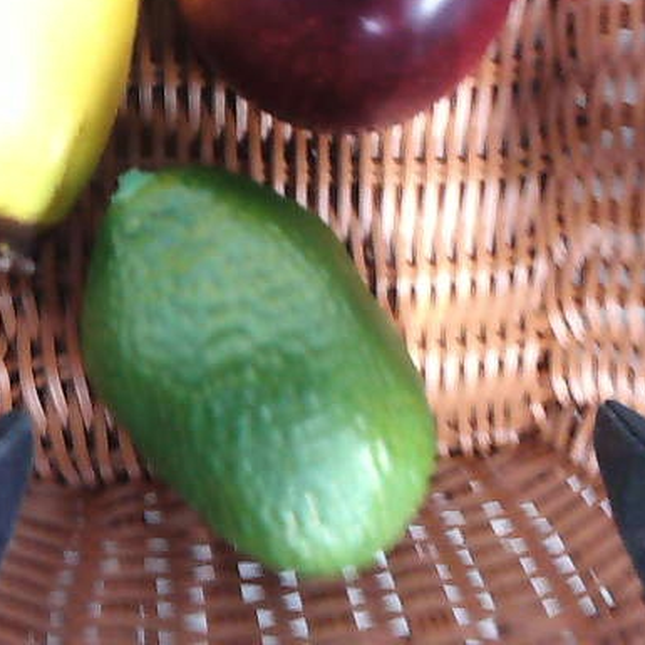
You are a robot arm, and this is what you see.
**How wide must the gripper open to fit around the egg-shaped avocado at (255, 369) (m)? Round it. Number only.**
0.05

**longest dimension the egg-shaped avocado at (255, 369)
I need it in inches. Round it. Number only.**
3

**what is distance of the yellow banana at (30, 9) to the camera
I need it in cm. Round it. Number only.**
13

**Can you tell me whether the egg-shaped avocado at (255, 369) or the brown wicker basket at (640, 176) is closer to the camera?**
egg-shaped avocado

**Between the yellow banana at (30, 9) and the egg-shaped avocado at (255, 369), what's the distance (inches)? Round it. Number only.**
3

